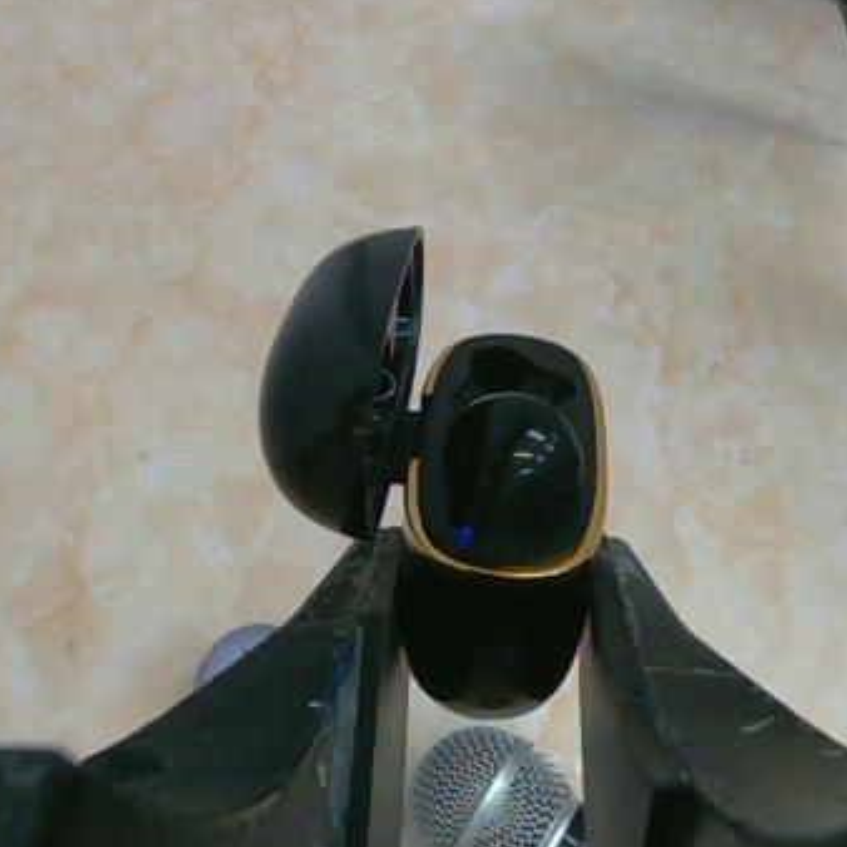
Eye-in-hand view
The estimated width of the lid located at [337, 387] is 1.6 cm.
The camera sees the lid located at [337, 387] at a depth of 11.4 cm.
